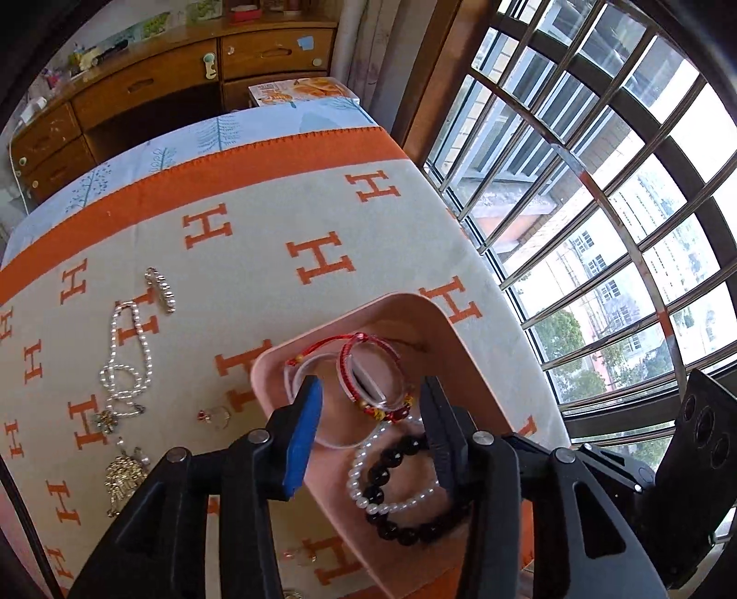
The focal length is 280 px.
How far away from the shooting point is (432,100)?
59.5 centimetres

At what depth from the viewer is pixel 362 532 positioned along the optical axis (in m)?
0.155

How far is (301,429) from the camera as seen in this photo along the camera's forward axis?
0.288 ft

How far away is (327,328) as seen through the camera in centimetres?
16.9

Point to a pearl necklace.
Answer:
(148,359)

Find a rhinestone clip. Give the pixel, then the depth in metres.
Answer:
(161, 290), 0.194 metres

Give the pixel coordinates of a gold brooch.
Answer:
[122, 479]

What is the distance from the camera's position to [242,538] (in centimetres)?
4.1

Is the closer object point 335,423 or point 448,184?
point 335,423

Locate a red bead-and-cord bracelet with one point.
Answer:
(350,369)

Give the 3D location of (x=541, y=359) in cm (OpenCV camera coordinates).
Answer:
(44.6, 12.0, 61.7)

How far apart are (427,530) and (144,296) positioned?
11.50 inches

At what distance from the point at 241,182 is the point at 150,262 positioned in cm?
12.4

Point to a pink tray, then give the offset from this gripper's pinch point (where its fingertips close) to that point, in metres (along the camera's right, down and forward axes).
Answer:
(465, 364), offset (0.067, 0.000, 0.051)

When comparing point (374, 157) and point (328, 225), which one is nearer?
point (328, 225)

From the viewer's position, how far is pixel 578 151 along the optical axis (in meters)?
0.366

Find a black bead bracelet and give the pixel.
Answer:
(401,530)

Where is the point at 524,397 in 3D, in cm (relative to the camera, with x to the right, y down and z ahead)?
(14.4, 7.8, 22.3)

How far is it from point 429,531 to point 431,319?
0.157 metres

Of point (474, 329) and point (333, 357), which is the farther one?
point (474, 329)

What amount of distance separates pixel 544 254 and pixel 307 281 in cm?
54.3

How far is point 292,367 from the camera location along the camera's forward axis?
0.176m

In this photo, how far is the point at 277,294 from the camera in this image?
216mm
